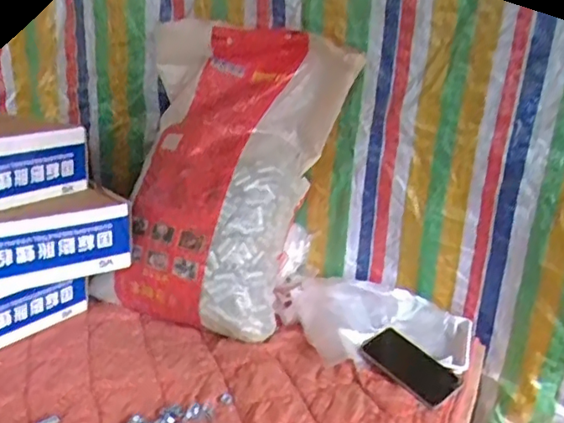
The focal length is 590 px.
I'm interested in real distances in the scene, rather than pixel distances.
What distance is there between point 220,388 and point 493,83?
0.57 metres

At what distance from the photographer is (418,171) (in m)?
0.93

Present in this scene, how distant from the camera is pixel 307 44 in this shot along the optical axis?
88.1 cm

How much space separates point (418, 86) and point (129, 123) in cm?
53.8

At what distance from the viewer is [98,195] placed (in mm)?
949

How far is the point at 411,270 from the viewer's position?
1.04 meters

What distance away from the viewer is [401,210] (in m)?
0.99

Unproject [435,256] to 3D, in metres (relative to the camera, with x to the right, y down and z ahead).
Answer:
(0.263, 0.078, 1.003)

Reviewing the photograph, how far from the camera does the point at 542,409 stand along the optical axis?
101.4cm

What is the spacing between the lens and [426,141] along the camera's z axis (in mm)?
882

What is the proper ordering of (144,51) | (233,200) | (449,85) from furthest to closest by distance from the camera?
(144,51) > (233,200) > (449,85)

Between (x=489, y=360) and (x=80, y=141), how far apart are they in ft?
2.59

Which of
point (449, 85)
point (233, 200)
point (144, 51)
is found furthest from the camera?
point (144, 51)

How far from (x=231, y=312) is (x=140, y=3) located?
53.2 cm

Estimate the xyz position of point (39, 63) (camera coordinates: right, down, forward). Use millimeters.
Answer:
(-445, -273, 1079)

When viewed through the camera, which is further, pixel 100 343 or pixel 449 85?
pixel 100 343

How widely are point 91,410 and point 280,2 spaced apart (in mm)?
651

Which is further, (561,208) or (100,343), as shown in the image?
(100,343)

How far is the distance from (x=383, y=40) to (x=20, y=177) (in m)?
0.56

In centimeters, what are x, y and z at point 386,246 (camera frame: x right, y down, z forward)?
(18.7, 6.3, 104.7)

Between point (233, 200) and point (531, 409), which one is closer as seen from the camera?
point (233, 200)

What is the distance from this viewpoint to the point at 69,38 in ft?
3.52

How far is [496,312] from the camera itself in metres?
0.98
